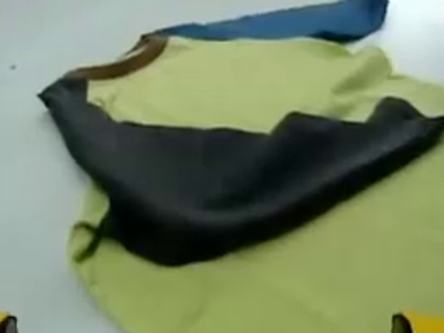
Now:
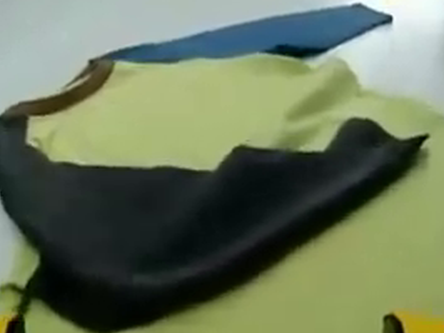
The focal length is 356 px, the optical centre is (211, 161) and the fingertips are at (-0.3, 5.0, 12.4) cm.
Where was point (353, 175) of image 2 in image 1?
[391, 142]
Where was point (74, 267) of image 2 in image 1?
[145, 207]
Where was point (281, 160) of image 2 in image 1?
[327, 128]
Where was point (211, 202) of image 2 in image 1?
[268, 158]
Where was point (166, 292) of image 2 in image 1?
[231, 229]
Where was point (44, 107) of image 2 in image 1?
[103, 73]
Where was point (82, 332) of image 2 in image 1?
[151, 265]
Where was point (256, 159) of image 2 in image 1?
[307, 124]
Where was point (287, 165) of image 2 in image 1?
[333, 132]
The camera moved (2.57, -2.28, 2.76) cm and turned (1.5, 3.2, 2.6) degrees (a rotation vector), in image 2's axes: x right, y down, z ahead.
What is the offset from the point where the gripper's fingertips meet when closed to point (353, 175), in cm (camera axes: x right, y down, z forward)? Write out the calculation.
Same point in image 1: (391, 142)
Lens distortion: too large to triangulate
Depth ≈ 22.5 cm
Right of the camera ≈ 9.5 cm
Down from the camera ≈ 0.9 cm
Offset = (right, down, depth) - fingertips = (9.5, 0.9, 22.5) - (-0.3, 5.0, 12.4) = (9.8, -4.1, 10.1) cm
Would the fingertips close on that exact spot? no
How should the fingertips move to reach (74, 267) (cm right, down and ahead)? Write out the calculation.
Same point in image 1: (145, 207)
Lens distortion: too large to triangulate
Depth ≈ 17.5 cm
Right of the camera ≈ -7.4 cm
Down from the camera ≈ 5.7 cm
Offset = (right, down, depth) - fingertips = (-7.4, 5.7, 17.5) - (-0.3, 5.0, 12.4) = (-7.1, 0.7, 5.1) cm
Would the fingertips close on that exact spot? no
